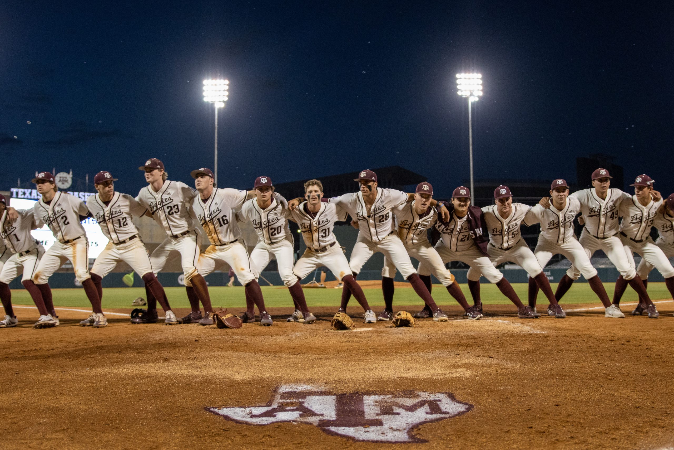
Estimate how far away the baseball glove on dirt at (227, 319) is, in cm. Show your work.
Edges: (213, 319), (241, 319)
Physical span ≈ 36.3 cm
Apparent span = 241 − 213 = 28 px
Focal length ≈ 520 px
Depth = focal length × physical span / apparent span = 520 × 36.3 / 28 = 674.1 cm
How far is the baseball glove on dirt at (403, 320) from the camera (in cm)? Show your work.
Edges: (392, 320), (415, 320)
Physical span ≈ 28.9 cm
Apparent span = 415 − 392 = 23 px
Depth = focal length × physical span / apparent span = 520 × 28.9 / 23 = 653.4 cm
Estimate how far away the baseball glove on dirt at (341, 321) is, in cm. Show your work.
Edges: (330, 324), (354, 324)
Physical span ≈ 29.9 cm
Apparent span = 354 − 330 = 24 px
Depth = focal length × physical span / apparent span = 520 × 29.9 / 24 = 647.8 cm
